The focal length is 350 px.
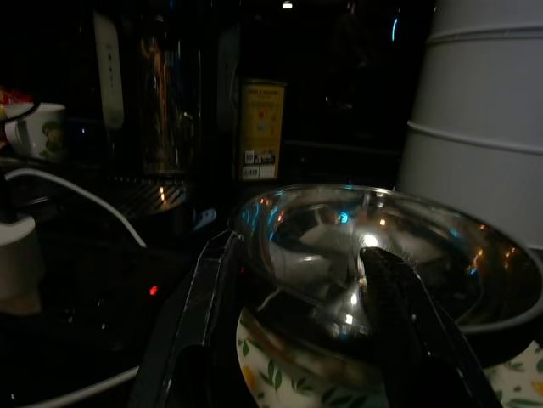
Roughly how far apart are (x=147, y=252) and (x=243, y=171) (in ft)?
0.90

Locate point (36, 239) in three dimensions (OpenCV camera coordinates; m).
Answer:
(-0.126, 0.021, 0.182)

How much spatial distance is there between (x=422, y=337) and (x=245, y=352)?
140 mm

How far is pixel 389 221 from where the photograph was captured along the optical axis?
22.3 cm

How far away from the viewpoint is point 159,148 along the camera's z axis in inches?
14.87

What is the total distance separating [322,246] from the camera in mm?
199

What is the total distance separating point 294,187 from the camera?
0.22 metres

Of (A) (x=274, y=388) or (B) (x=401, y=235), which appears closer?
(A) (x=274, y=388)

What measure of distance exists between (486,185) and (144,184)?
14.20 inches

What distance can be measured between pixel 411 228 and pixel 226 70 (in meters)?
0.28

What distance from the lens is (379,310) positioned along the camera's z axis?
87mm

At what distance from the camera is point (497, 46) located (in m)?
0.33

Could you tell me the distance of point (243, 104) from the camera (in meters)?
0.47

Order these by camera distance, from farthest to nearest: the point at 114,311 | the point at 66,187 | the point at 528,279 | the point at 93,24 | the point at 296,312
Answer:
the point at 93,24 → the point at 66,187 → the point at 114,311 → the point at 528,279 → the point at 296,312

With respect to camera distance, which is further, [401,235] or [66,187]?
[66,187]

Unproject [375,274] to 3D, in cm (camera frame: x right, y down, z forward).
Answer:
(2.8, 2.1, 9.4)

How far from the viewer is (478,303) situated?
165 millimetres

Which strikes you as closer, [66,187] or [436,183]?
[66,187]

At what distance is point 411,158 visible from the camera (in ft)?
1.38

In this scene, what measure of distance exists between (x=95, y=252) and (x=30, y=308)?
0.06 metres

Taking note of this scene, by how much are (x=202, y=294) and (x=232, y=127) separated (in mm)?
374

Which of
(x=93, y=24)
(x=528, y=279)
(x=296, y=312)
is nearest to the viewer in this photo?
(x=296, y=312)

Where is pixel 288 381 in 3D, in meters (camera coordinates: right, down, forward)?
(0.007, 0.093, 0.175)
